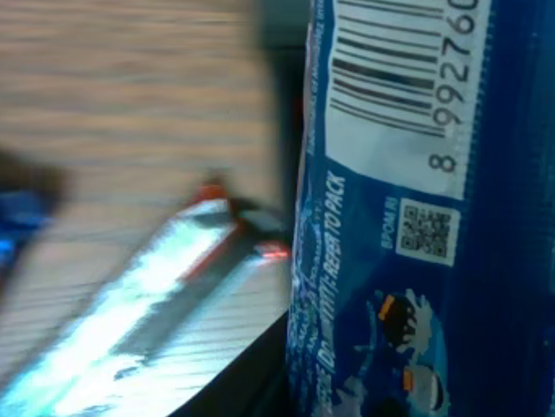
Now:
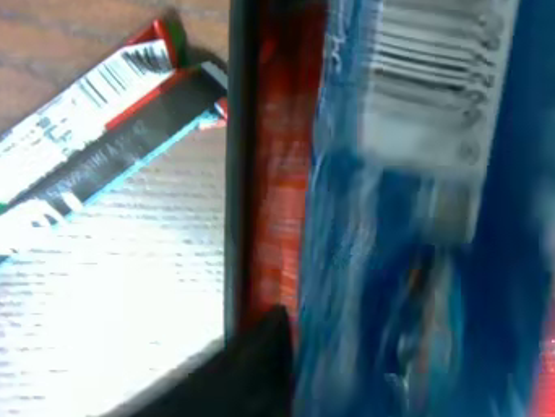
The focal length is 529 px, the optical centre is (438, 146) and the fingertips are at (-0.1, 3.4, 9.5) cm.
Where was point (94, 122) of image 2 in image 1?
[167, 277]
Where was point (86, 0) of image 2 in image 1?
[152, 175]
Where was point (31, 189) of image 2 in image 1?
[117, 343]
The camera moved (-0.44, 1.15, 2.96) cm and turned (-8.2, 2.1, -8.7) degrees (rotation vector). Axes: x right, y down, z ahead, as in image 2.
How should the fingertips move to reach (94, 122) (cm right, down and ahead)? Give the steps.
Match in image 1: (167, 277)
Lens distortion: small
With the camera's turn undone = (167, 277) rotated by (8.2, -2.1, 8.7) degrees = (137, 157)
Shift in x = 137 - 94 = 43 px
Pixels from centre = 137 - 438 = -301 px
Depth = (focal length * move right - pixels from centre * move ahead) / shift = (529 * (-0.44) - (-301) * 2.96) / 43 = (-232.76 - (-890.96)) / 43 = 658.2 / 43 = 15.3 cm
Right of the camera ≈ -10.1 cm
Down from the camera ≈ -0.7 cm
From the fingertips = (right, down, depth) - fingertips = (-10.1, -0.7, 15.3) - (-0.1, 3.4, 9.5) = (-10.0, -4.1, 5.8) cm
Between the fingers? no
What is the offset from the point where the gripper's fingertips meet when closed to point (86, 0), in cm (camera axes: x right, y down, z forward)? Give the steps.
Match in image 1: (152, 175)
Lens distortion: small
With the camera's turn undone = (152, 175) rotated by (8.2, -2.1, 8.7) degrees = (129, 53)
Shift in y = 53 - 0 = 53 px
Pixels from centre = 53 - 146 = -93 px
Depth = (focal length * move down - pixels from centre * move ahead) / shift = (529 * 1.15 - (-93) * 2.96) / 53 = (608.35 - (-275.28)) / 53 = 883.63 / 53 = 16.7 cm
Right of the camera ≈ -11.3 cm
Down from the camera ≈ -4.7 cm
From the fingertips = (right, down, depth) - fingertips = (-11.3, -4.7, 16.7) - (-0.1, 3.4, 9.5) = (-11.2, -8.1, 7.2) cm
Between the fingers? no
